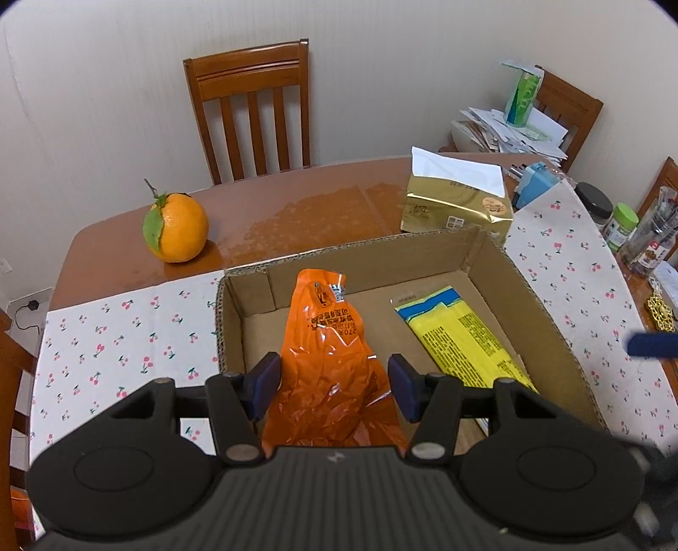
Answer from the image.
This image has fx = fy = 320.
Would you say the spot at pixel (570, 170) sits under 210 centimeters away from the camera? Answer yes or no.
yes

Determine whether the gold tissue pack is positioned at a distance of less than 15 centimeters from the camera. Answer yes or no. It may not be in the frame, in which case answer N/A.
no

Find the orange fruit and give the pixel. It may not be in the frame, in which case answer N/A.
(178, 229)

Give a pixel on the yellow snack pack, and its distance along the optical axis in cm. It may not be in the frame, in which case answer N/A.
(462, 339), 26 centimeters

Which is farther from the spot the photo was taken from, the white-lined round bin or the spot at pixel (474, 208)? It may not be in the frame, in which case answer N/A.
N/A

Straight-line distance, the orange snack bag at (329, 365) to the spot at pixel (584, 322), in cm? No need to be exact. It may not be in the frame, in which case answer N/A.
distance from the orange snack bag at (329, 365) to the spot at pixel (584, 322) is roughly 35 centimeters

